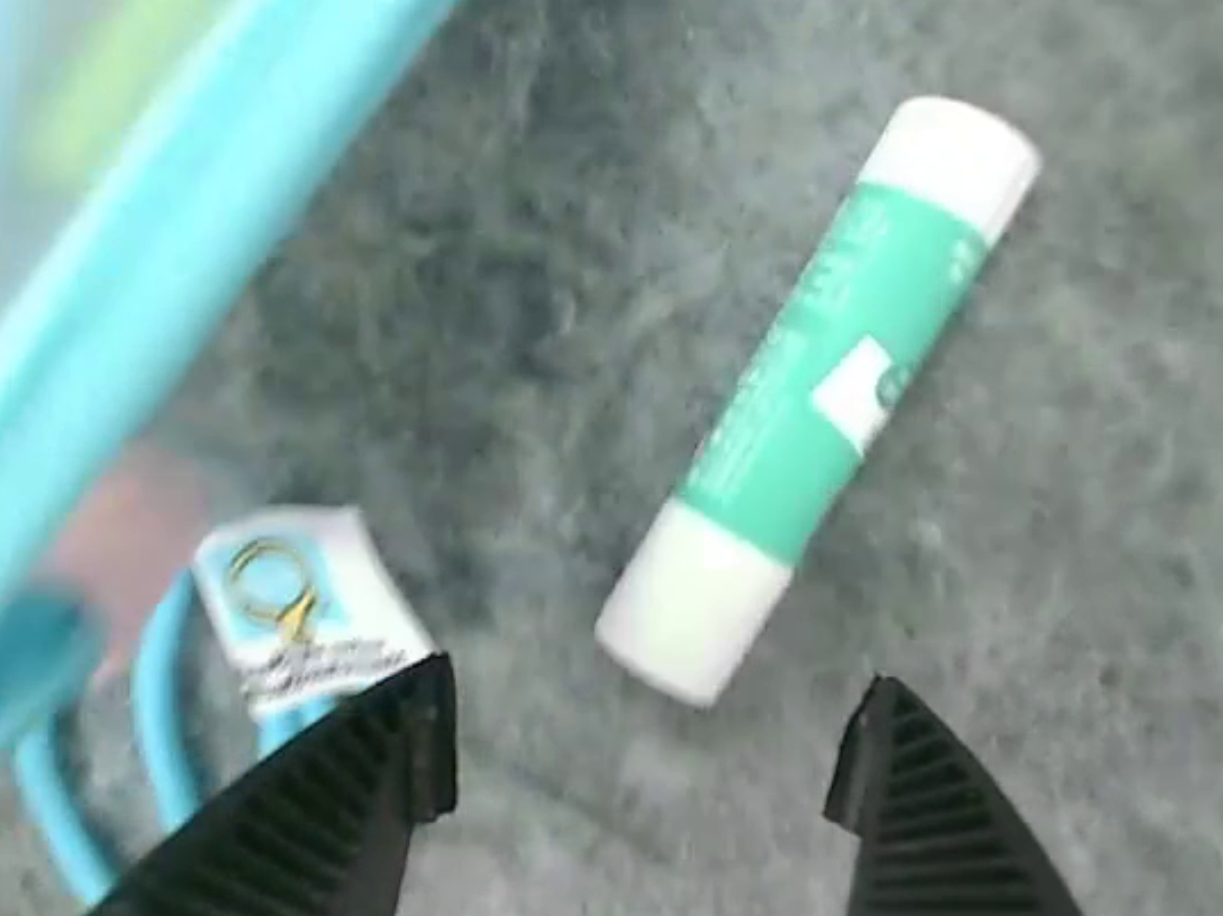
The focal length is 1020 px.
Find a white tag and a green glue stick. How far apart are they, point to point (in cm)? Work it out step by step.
White tag: at (310, 616), depth ≈ 14.7 cm
Green glue stick: at (948, 172), depth ≈ 13.0 cm
Gap across the image ≈ 10.2 cm
Depth gap = 14.7 − 13.0 = 1.7 cm
Total distance = √(gap across the image² + depth gap²) = √(10.2² + 1.7²) = 10.3 cm
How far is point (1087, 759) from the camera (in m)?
0.16
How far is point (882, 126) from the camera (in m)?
0.14
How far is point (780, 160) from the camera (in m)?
0.14
